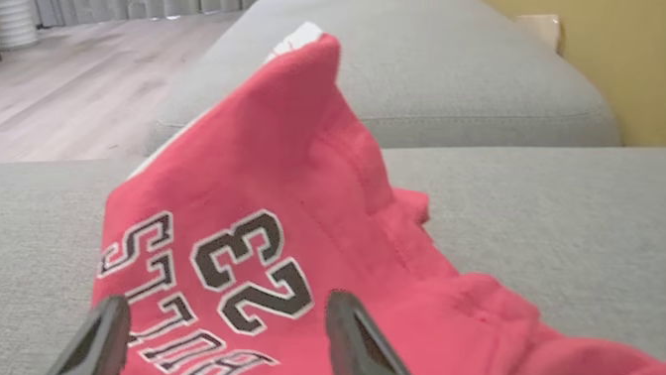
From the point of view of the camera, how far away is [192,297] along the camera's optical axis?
0.135m

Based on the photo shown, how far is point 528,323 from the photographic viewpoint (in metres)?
0.156

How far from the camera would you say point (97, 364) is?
3.00 inches

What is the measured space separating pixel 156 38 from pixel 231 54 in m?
2.448

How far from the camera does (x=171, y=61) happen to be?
2.383 metres

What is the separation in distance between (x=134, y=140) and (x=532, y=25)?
3.500 ft

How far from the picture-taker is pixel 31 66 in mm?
2456

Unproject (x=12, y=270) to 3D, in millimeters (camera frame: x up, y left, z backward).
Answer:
(-42, 170, -231)

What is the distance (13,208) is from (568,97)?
56.6 centimetres

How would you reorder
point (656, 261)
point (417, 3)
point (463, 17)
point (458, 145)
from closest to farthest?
point (656, 261) < point (458, 145) < point (463, 17) < point (417, 3)

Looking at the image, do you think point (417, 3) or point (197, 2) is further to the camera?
point (197, 2)

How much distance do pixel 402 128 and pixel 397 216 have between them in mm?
403

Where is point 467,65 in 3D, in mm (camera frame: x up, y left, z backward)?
(138, -151, -652)

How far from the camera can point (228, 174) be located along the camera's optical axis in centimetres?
14.9

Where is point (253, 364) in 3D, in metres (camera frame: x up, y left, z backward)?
(-0.047, 0.020, -0.124)

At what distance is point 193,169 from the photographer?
5.72 inches

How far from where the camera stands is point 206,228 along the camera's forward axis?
143mm

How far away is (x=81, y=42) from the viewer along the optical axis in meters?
2.986

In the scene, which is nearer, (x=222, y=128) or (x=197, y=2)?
(x=222, y=128)

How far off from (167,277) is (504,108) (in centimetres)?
51.7

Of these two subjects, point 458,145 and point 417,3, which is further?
point 417,3

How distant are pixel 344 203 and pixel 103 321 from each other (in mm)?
101

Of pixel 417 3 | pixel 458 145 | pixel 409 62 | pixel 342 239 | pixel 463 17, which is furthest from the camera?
pixel 417 3
